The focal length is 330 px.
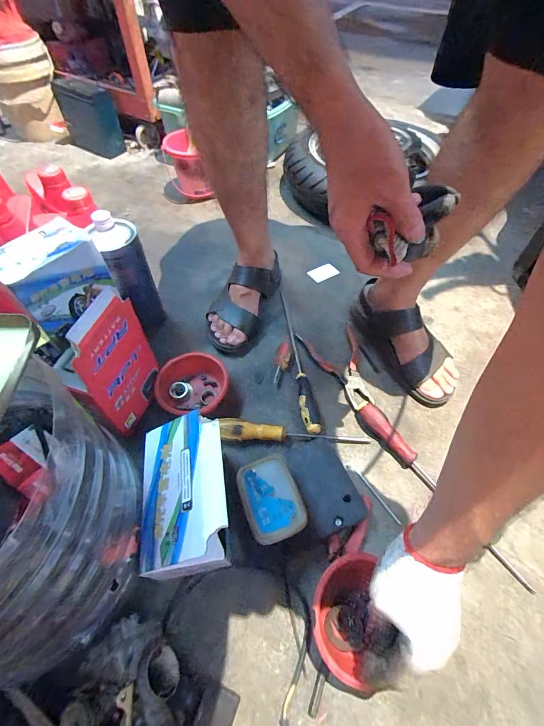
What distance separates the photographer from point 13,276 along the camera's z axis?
0.405 meters

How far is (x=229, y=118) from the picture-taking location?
386 millimetres

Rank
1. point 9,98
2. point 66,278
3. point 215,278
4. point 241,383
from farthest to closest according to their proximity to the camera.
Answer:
point 9,98 → point 215,278 → point 241,383 → point 66,278

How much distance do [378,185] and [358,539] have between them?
16.67 inches

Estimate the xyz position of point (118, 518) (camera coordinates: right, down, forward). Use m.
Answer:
(-0.177, 0.179, 0.379)

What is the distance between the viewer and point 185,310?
68.5cm

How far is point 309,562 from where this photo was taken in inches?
16.94

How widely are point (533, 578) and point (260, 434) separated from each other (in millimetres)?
410

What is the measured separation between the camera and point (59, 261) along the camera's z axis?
0.438 metres

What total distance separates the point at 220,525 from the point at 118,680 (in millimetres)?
172

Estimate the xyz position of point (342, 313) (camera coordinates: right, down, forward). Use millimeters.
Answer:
(149, -104, 695)

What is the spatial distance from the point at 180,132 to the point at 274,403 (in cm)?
84.5

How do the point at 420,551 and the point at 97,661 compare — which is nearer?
the point at 420,551

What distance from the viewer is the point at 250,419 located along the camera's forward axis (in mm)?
546

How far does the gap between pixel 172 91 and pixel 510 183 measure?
1.025m

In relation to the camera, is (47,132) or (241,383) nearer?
(241,383)

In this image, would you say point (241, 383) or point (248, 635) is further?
point (241, 383)

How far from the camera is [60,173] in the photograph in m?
0.597

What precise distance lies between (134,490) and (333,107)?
1.422 ft

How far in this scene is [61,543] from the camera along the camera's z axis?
1.089 ft

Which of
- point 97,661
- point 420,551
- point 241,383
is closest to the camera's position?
point 420,551

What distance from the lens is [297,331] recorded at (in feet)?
2.194

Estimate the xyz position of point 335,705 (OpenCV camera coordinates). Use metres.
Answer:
(0.069, 0.374, 0.359)
